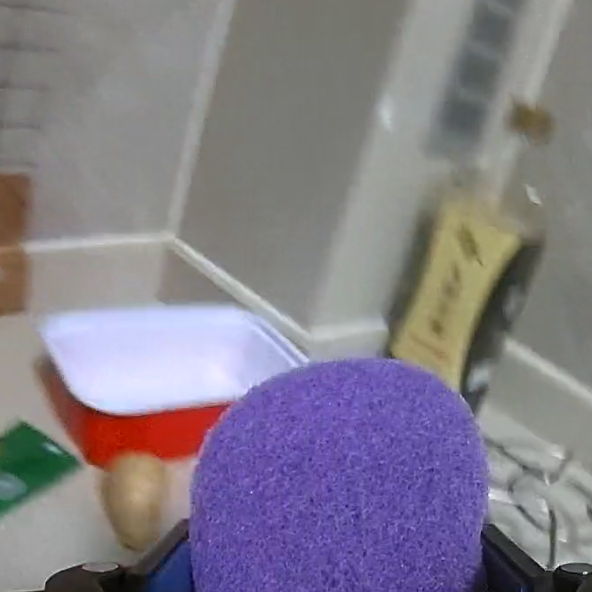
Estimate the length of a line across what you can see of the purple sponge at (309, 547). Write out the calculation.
Real size: about 5.4 cm
Opposite edges: (193, 558), (481, 533)
Apparent size = sqrt((481 - 193)^2 + (558 - 533)^2) = 289 px
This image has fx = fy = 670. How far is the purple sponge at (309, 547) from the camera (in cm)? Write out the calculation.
Distance from the camera = focal length * real size / apparent size = 670 * 5.4 / 289 = 12.5 cm
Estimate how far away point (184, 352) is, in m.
0.477
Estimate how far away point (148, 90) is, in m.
0.505
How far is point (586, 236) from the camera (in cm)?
53.5
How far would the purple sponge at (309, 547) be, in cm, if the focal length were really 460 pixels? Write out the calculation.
Distance from the camera = focal length * real size / apparent size = 460 * 5.4 / 289 = 8.6 cm
